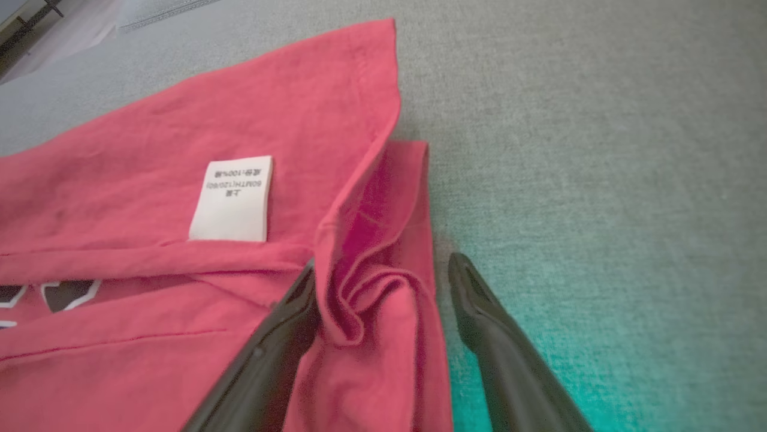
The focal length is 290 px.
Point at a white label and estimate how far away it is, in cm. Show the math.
Location: (232, 200)
Endpoints: (229, 240), (232, 160)
Size in the image = sqrt((232 - 229)**2 + (240 - 160)**2) = 80 px
Actual size ~ 3.2 cm
Distance from the camera = focal length * actual size / size in the image = 290 * 3.2 / 80 = 11.6 cm
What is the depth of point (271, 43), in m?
0.180
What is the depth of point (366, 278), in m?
0.094
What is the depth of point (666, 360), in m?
0.079
